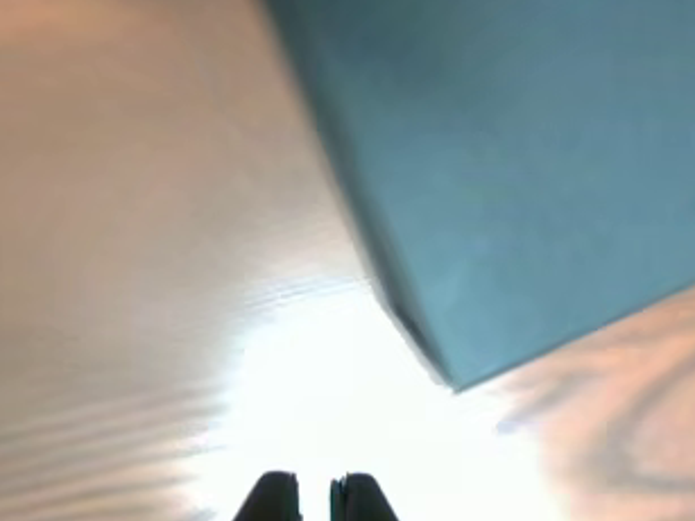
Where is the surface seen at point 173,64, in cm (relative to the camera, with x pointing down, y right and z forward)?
(-6.8, -6.1, 25.3)

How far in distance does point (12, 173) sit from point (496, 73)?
169 mm

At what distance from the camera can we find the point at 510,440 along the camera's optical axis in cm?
29.9

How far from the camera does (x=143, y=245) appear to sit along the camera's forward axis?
263 mm

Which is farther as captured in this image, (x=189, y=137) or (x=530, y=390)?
(x=530, y=390)

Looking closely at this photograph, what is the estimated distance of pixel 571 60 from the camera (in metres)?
0.187

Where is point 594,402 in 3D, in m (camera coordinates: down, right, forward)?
(0.057, 0.099, 0.301)

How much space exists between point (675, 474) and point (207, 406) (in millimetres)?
197

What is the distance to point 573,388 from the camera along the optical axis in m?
0.299

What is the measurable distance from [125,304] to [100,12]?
103mm

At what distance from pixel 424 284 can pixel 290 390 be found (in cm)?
10.8

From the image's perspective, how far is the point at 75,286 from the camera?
26.2 centimetres

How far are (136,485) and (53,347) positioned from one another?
0.205ft

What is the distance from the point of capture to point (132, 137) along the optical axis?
256mm

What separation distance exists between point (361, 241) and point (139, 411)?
0.344ft

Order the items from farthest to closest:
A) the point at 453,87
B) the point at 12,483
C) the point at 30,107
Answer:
the point at 12,483 → the point at 30,107 → the point at 453,87

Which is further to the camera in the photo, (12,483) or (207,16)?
(12,483)

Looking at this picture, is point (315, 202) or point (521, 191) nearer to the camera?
point (521, 191)

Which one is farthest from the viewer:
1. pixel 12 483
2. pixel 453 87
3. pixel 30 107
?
pixel 12 483

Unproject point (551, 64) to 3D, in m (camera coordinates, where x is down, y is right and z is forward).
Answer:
(-0.050, 0.051, 0.187)

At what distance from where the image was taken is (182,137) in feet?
0.847

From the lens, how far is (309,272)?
0.274 meters

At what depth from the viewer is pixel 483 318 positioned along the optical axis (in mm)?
196
